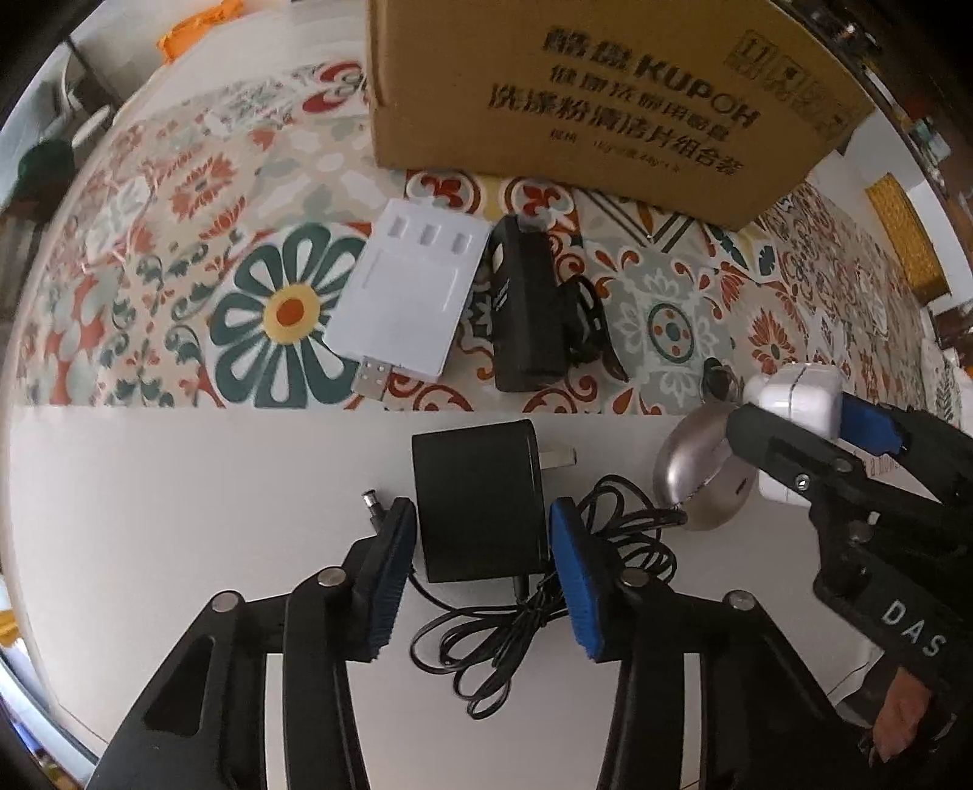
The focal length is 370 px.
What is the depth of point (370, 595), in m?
0.073
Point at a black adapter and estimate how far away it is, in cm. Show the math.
Location: (478, 478)
Opposite edges: (472, 427), (488, 579)
Apparent span = sqrt((488 - 472)**2 + (579 - 427)**2) = 153 px
Physical span ~ 5.0 cm
Depth = focal length * physical span / apparent span = 370 * 5.0 / 153 = 12.1 cm
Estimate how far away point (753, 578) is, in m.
0.156
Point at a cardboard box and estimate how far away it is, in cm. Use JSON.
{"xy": [616, 108], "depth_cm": 11.5}
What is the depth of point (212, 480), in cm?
12.9
